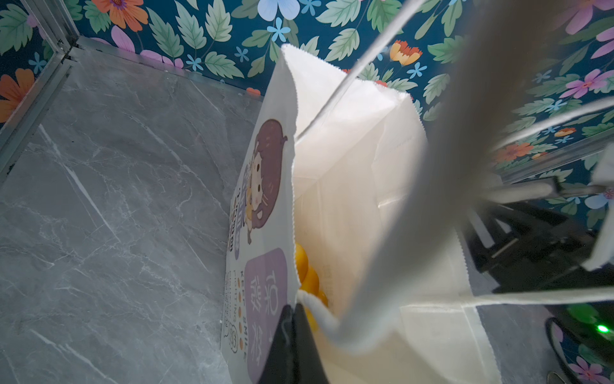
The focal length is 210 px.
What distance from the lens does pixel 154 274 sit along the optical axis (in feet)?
0.978

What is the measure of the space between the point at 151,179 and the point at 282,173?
0.315 m

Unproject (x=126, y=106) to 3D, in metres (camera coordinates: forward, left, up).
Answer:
(0.366, 0.286, 0.140)

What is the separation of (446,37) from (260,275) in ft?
1.586

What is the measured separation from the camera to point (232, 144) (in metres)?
0.408

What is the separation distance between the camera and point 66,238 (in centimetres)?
27.9

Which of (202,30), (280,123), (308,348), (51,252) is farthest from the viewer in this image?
(202,30)

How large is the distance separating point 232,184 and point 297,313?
32.2 cm

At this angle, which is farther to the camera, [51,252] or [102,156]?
[102,156]

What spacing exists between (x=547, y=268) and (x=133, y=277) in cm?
43.9

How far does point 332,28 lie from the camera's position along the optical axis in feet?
1.219

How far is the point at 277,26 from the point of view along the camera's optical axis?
14.66 inches

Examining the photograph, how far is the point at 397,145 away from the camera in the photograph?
0.602 feet

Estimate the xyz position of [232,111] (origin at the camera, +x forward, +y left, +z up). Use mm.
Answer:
(434, 124, 156)

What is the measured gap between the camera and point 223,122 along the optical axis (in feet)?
1.372

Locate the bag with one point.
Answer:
(349, 149)

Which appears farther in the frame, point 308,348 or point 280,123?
point 280,123

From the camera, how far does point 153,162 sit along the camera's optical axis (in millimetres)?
349
